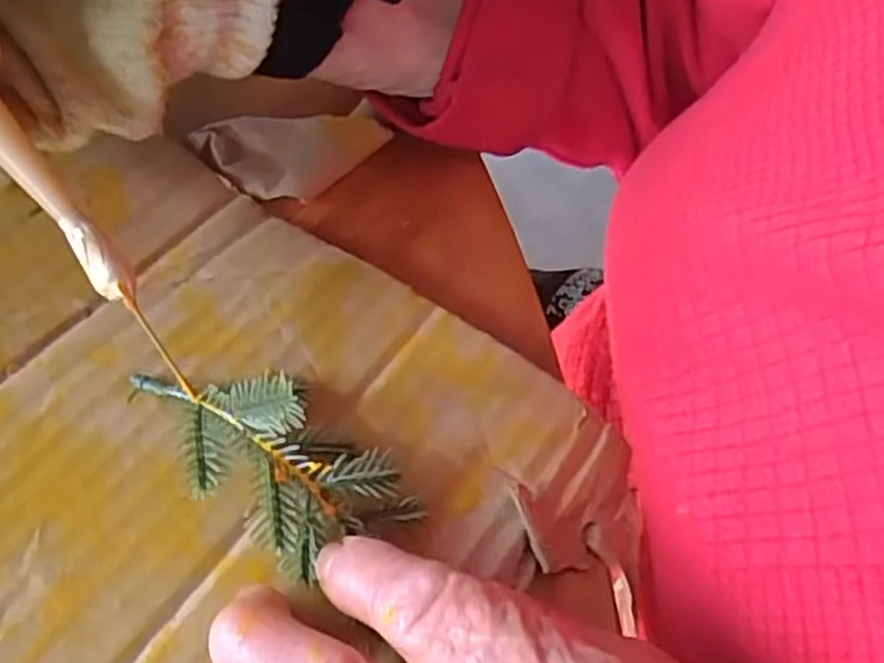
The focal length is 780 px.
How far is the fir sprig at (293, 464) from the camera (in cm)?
18.9
